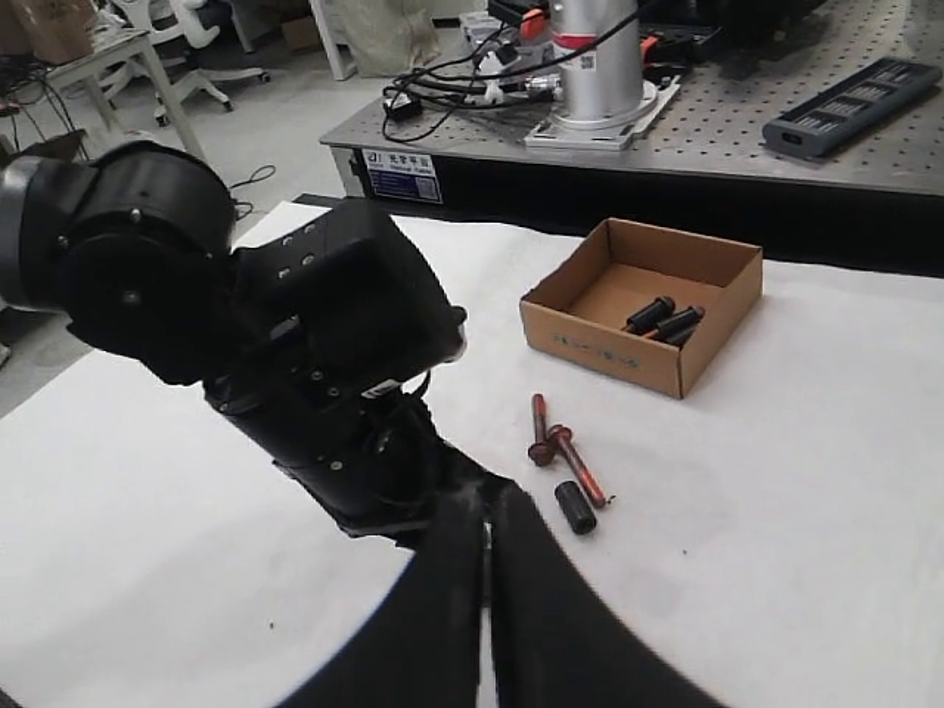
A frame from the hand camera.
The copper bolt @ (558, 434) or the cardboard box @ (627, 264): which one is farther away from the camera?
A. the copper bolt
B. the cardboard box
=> B.
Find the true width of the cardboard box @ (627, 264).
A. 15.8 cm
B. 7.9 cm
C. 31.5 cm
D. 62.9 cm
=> A.
